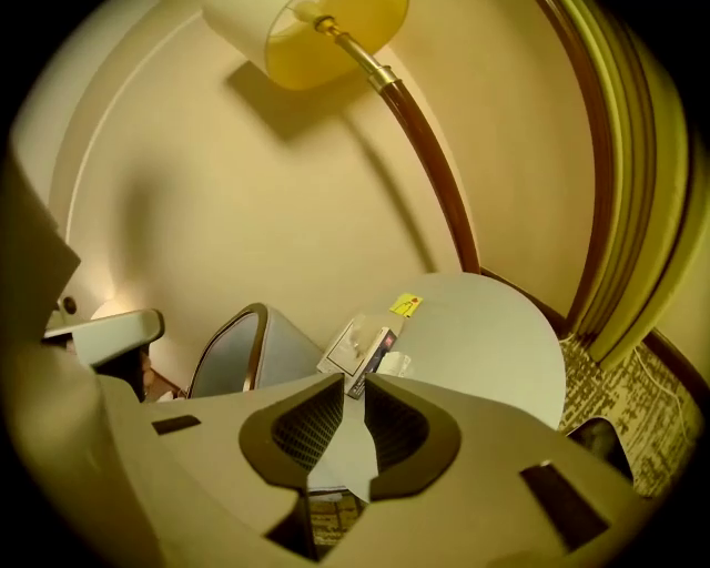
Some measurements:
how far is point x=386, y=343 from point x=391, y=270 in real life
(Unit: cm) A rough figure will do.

52 cm.

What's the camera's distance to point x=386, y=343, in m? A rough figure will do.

0.33 m.

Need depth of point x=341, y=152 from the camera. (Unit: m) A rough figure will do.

0.52 m.

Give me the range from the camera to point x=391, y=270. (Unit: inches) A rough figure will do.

31 in.

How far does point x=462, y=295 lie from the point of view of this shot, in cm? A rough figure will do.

34 cm.

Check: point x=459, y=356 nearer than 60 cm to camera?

Yes.

